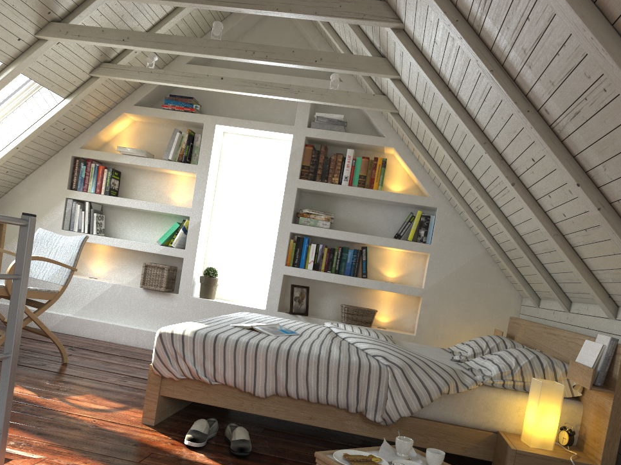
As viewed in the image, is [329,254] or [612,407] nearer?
[612,407]

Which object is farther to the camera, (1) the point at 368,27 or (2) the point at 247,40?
(2) the point at 247,40

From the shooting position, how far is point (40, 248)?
363 centimetres

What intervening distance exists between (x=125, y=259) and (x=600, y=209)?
147 inches

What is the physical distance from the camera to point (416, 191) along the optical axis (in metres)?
4.37

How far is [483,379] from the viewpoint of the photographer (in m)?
2.29

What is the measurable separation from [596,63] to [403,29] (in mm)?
1346

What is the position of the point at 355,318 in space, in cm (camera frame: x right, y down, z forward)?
(33, 63, 413)

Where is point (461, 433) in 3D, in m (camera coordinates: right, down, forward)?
(0.62, 0.82, 2.25)

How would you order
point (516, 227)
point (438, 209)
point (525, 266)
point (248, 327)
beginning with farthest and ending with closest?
point (438, 209), point (525, 266), point (516, 227), point (248, 327)

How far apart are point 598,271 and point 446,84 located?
1.00 meters

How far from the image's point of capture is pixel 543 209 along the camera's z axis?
2401mm

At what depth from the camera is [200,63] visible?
462 cm

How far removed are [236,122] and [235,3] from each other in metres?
1.80

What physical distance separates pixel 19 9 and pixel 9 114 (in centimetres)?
113

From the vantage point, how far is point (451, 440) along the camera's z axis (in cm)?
225

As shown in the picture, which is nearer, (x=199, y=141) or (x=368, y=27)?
(x=368, y=27)

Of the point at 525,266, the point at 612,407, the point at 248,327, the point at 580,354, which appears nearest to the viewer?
the point at 612,407

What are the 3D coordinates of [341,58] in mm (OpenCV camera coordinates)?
(165, -915, 3155)

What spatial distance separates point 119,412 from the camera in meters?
2.52

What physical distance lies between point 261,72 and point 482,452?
339cm

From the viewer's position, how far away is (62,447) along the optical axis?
2.00m

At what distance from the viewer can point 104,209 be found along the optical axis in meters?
4.70
